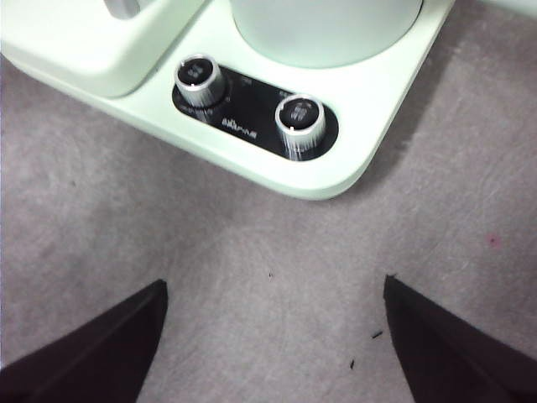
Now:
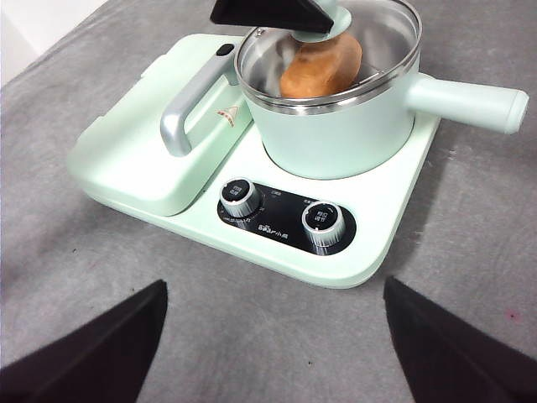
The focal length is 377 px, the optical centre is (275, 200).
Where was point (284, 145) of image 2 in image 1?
[260, 17]
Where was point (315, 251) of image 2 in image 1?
[287, 155]
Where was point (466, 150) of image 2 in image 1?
[473, 49]
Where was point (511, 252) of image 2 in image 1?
[503, 171]
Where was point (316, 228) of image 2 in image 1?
[291, 128]
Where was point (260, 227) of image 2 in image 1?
[224, 121]
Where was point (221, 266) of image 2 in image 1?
[177, 165]
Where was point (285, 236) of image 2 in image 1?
[254, 135]
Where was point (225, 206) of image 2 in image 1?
[182, 92]
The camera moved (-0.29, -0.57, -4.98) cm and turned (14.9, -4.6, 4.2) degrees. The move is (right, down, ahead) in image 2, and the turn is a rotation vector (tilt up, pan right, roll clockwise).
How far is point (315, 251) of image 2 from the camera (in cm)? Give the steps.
Same point in image 1: (287, 155)
Lens distortion: small
Without the rotation = (287, 155) rotated by (-14.9, 4.6, -4.2) degrees = (318, 252)
Disparity in x = 318 - 315 = 3 px, too small to triangulate
Depth ~ 30.8 cm
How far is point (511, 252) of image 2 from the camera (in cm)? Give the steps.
Same point in image 1: (503, 171)
Lens distortion: small
Without the rotation = (503, 171) rotated by (-14.9, 4.6, -4.2) degrees = (550, 252)
Disparity in x = 550 - 511 = 39 px
Pixels from centre = 550 - 275 = 275 px
Depth = (focal length * move right - pixels from centre * move ahead) / disparity = (377 * (-0.29) - 275 * (-4.98)) / 39 = (-109.33 - (-1369.5)) / 39 = 1260.17 / 39 = 32.3 cm
